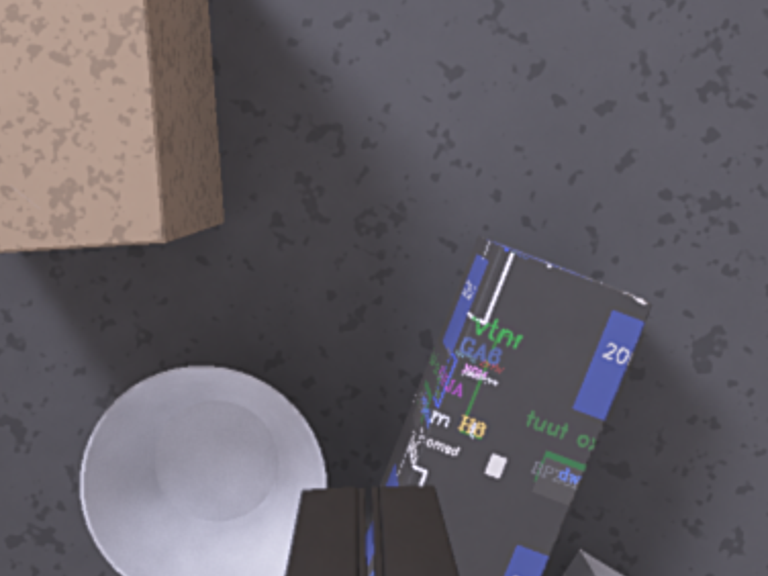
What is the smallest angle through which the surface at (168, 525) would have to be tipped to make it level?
about 55 deg
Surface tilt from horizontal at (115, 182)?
about 0 deg
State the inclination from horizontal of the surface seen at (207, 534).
about 55 deg
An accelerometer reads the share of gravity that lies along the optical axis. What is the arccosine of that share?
about 8 deg
